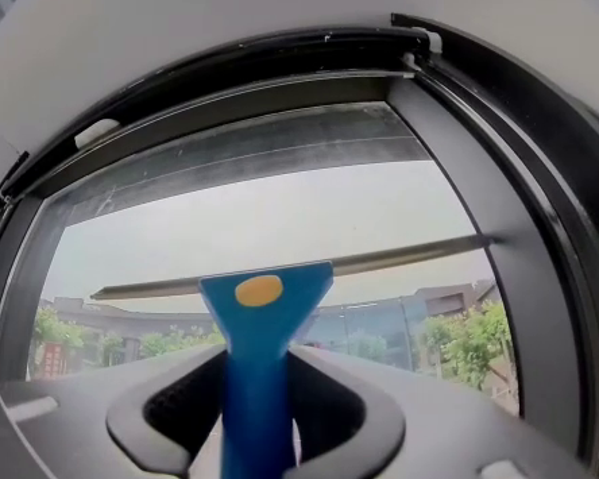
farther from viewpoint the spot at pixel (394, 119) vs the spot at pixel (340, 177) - The spot at pixel (394, 119).
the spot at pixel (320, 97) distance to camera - 10.0 inches.
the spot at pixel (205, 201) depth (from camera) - 8.2 inches.
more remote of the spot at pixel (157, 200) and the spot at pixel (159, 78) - The spot at pixel (157, 200).
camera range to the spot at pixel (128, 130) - 6.8 inches.
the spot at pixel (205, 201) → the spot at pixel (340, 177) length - 5.8 inches.
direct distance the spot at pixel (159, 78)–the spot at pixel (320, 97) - 7.9 inches.
